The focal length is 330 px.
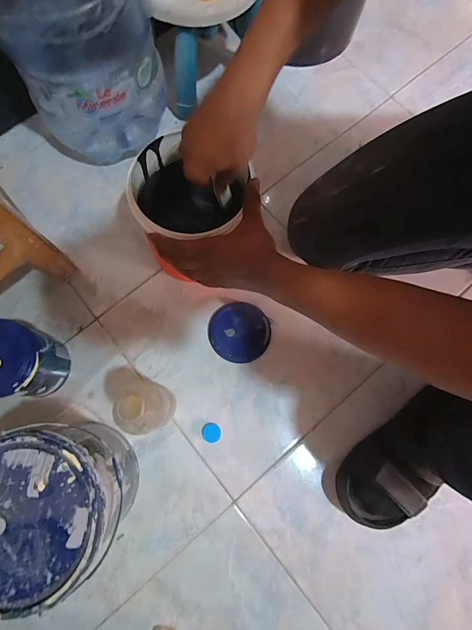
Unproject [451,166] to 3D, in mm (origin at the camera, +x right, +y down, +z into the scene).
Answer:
(260, -183, 431)

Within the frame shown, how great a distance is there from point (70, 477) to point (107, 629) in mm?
317

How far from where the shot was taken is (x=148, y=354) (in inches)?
23.22

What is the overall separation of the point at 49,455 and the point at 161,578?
298mm

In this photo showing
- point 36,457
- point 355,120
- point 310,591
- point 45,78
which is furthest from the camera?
point 355,120

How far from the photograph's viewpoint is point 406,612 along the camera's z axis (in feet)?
1.696

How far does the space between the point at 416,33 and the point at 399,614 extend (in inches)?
44.67

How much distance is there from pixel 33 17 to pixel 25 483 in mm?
558

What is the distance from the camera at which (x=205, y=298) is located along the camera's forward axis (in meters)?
0.619

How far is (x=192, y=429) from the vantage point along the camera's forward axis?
1.851ft

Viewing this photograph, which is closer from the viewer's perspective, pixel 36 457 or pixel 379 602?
pixel 36 457

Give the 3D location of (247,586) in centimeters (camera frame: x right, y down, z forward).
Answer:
(1.4, 41.7, 51.8)

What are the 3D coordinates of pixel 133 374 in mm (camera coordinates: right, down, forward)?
(-186, 106, 577)

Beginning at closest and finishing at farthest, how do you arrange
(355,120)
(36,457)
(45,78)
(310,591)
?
(36,457), (45,78), (310,591), (355,120)

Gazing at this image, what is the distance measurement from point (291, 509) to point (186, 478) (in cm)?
17.6

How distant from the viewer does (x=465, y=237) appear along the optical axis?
44.9cm

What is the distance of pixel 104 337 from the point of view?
1.942ft

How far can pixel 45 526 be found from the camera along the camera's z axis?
0.346 meters

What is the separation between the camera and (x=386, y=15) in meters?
0.784

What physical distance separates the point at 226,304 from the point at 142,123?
1.357 ft

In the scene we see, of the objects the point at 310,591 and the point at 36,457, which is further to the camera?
the point at 310,591

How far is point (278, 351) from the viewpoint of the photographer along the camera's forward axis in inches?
23.86

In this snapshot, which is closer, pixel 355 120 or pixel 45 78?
pixel 45 78
